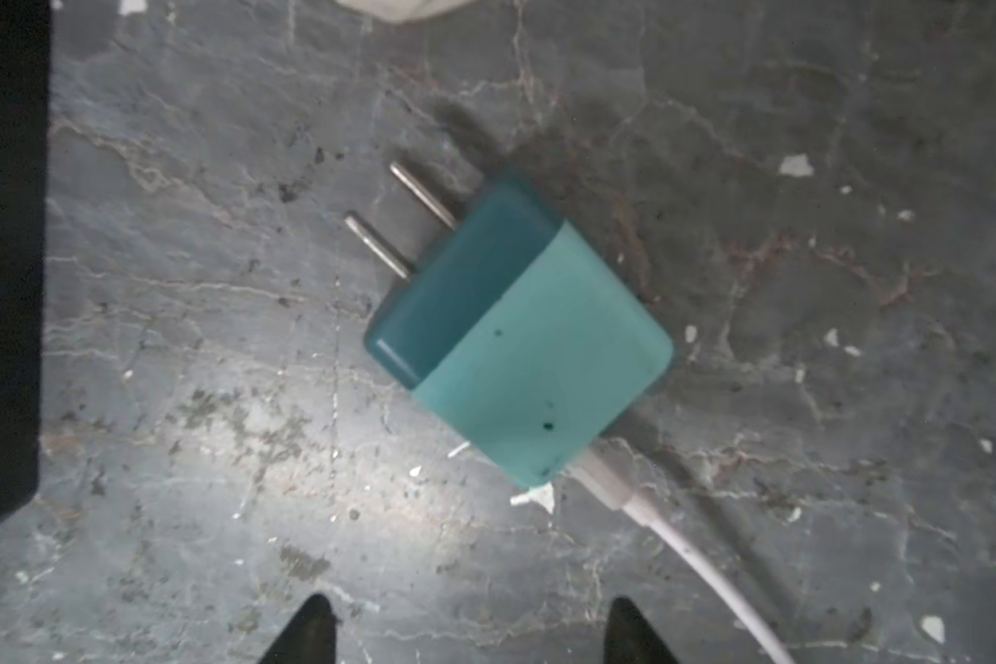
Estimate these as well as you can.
Question: pos of the teal plug adapter relative to cam, x right, y down, z forward, in m
Answer: [0.010, 0.006, 0.094]

